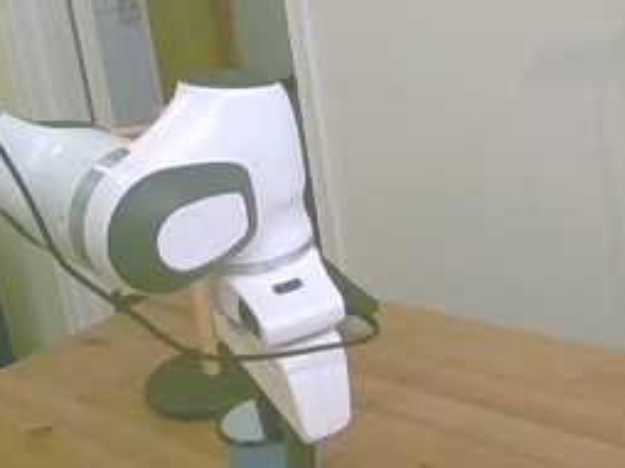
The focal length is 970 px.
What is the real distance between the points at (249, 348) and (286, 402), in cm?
7.3
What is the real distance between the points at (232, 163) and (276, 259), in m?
0.088
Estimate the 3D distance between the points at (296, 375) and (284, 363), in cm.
1.2
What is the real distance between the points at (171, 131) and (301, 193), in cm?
11.0
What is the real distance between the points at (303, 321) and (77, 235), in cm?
16.2
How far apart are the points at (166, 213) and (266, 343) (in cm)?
12.3
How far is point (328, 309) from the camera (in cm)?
67.6
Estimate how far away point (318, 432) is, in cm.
67.9
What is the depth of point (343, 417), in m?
0.686
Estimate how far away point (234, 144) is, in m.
0.655
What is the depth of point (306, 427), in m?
0.675
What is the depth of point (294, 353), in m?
0.671
